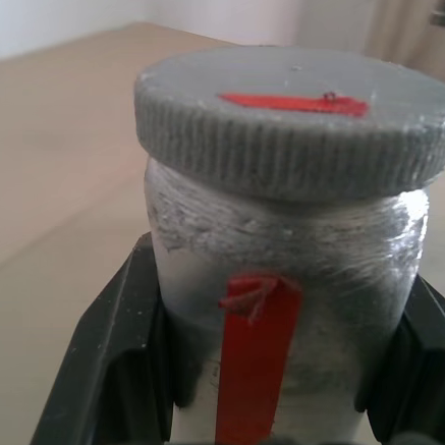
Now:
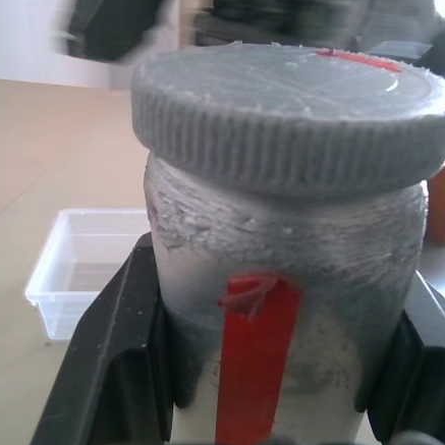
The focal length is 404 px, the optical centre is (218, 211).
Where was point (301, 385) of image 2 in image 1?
on the gripper
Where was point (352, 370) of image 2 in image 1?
on the gripper
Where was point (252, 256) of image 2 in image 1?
moved
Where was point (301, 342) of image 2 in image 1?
on the gripper
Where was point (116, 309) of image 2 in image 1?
on the gripper
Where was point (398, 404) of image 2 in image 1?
on the gripper
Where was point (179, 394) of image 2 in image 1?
on the gripper
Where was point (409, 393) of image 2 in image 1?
on the gripper
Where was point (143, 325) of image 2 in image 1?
on the gripper
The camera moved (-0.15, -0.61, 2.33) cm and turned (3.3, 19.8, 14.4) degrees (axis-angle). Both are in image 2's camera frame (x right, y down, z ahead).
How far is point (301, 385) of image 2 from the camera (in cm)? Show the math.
Match in image 1: it moves with the camera, so can't triangulate
Estimated depth: about 6.2 cm
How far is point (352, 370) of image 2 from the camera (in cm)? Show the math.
Match in image 1: it moves with the camera, so can't triangulate
Estimated depth: about 6.3 cm
